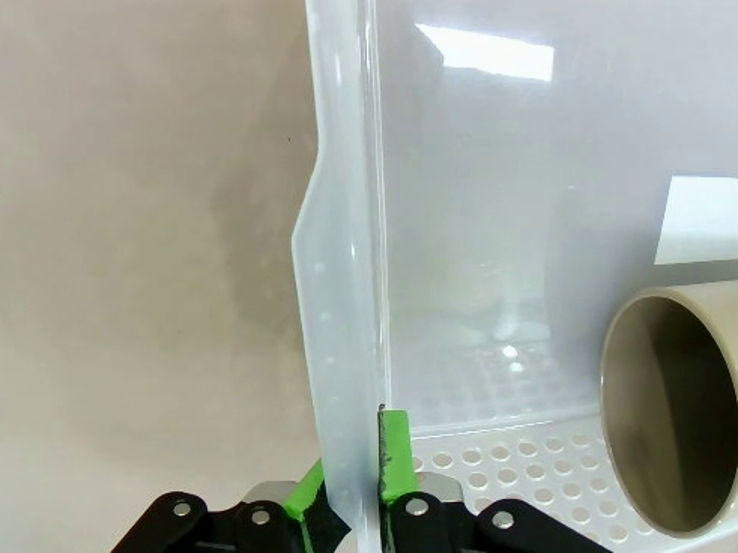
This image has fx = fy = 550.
Q: Point (624, 441) and point (502, 57): which is further from the camera? Reply in plain English.
A: Probably point (624, 441).
Q: Estimate depth: point (648, 365). Reply in plain English.
A: It's about 20.4 cm away.
Q: Check which of point (104, 415) and point (379, 495) is farther from the camera. Reply in plain English.
A: My answer is point (104, 415).
Q: Give an estimate of the distance between point (624, 441) and point (209, 221). Reply in plain English.
A: Estimated: 17.8 cm.
